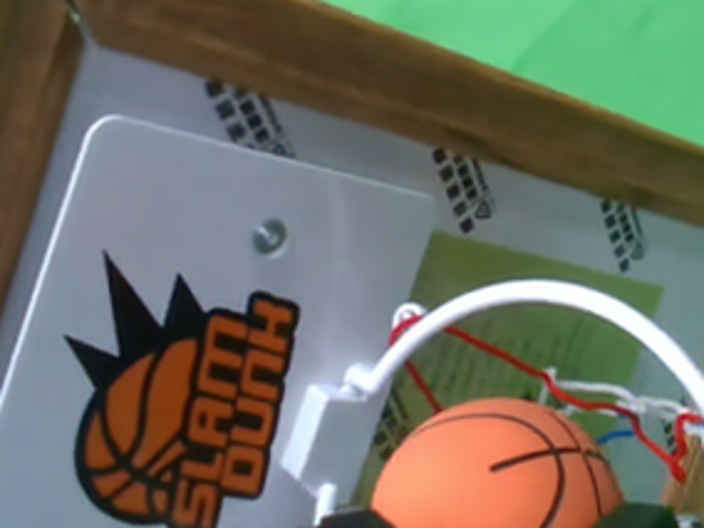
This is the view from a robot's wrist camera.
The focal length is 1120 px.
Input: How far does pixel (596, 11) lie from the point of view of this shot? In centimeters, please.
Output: 51.6 centimetres
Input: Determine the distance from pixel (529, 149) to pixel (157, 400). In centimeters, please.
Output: 14.4 centimetres
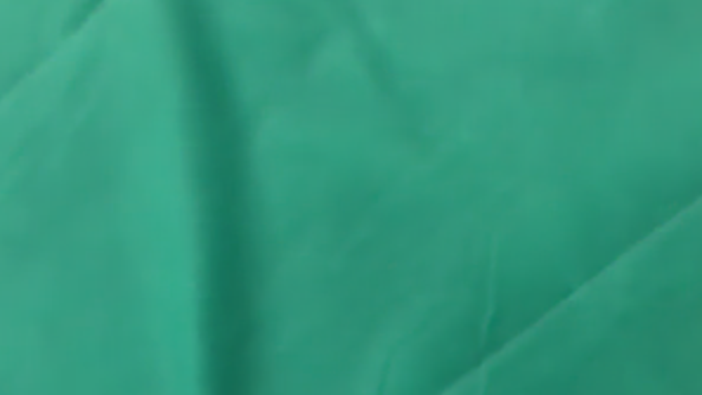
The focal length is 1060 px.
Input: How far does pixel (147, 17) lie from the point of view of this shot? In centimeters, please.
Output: 37.4 centimetres
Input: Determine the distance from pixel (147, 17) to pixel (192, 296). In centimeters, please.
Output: 9.8 centimetres
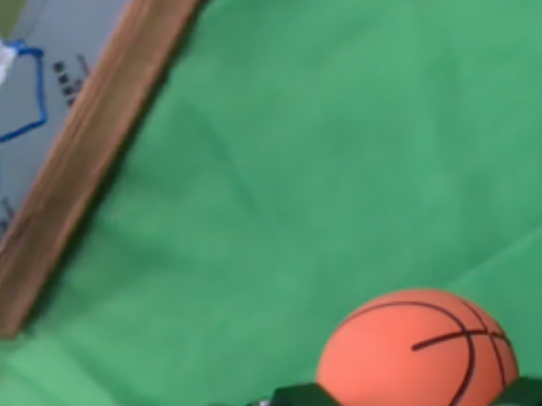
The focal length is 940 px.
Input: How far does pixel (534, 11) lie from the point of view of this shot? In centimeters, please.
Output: 43.2 centimetres
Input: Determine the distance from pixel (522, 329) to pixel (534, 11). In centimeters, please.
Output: 15.3 centimetres
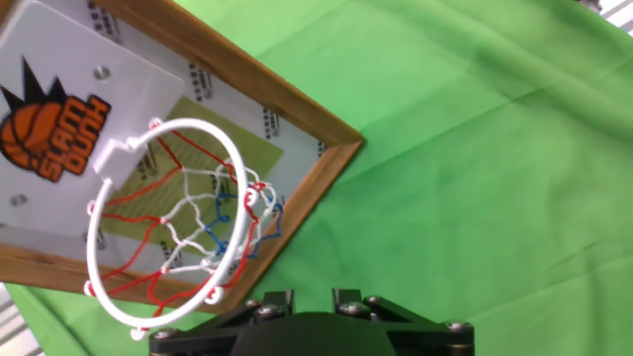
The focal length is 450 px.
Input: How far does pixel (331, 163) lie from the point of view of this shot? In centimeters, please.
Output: 48.2 centimetres
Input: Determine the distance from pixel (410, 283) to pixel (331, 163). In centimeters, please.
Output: 15.1 centimetres
